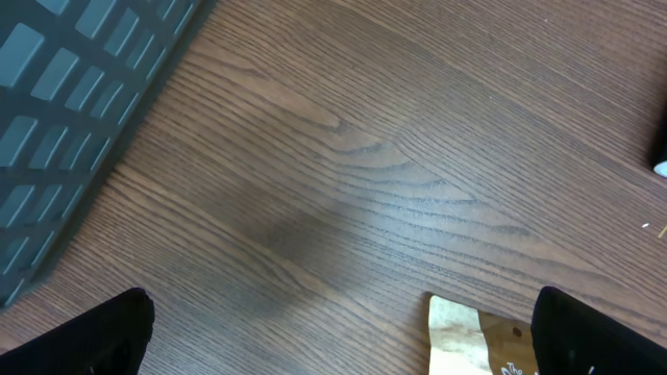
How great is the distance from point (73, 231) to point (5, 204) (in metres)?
0.10

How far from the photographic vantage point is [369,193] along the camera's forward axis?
0.938 ft

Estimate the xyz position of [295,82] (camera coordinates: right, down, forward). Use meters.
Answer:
(-0.034, -0.090, 0.287)

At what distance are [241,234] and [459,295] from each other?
0.19m

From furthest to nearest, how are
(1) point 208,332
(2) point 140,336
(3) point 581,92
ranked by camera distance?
(3) point 581,92
(1) point 208,332
(2) point 140,336

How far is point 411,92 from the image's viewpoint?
29.2 cm

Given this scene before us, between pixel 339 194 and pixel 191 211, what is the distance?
0.404 ft

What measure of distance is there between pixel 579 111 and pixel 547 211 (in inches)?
3.73

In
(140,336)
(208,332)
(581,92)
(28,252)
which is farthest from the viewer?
(581,92)

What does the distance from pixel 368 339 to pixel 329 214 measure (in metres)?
0.11

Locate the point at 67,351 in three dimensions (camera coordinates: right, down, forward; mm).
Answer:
(-49, 30, 62)

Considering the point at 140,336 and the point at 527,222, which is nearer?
the point at 140,336

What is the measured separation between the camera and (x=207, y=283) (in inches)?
10.87

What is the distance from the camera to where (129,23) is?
7.64 inches

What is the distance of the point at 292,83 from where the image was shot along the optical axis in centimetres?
28.7

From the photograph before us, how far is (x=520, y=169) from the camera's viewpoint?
0.29m

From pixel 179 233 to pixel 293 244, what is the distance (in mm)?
94

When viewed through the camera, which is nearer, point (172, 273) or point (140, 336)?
point (140, 336)

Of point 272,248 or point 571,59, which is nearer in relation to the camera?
point 272,248

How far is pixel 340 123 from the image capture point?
287mm

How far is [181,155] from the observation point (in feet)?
0.92

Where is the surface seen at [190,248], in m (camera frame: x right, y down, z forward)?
(-0.119, 0.049, 0.277)

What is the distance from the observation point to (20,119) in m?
0.16
